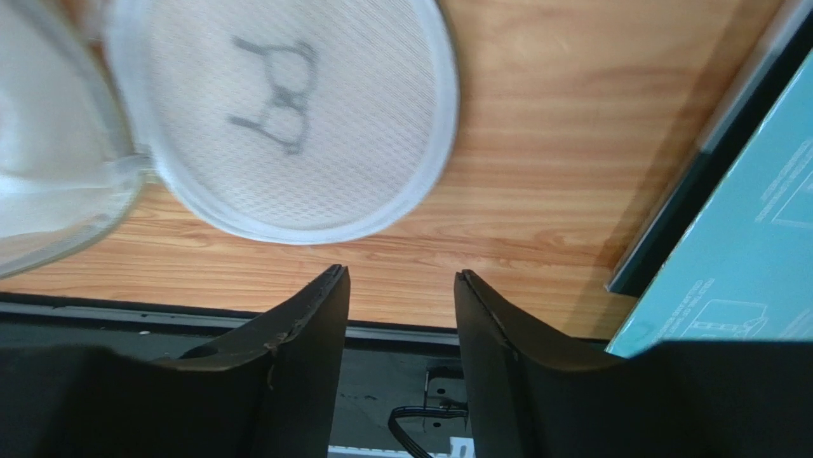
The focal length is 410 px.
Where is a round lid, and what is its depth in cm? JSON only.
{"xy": [292, 94], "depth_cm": 19.5}
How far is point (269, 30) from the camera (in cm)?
18.0
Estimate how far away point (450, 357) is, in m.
0.28
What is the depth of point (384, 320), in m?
0.27
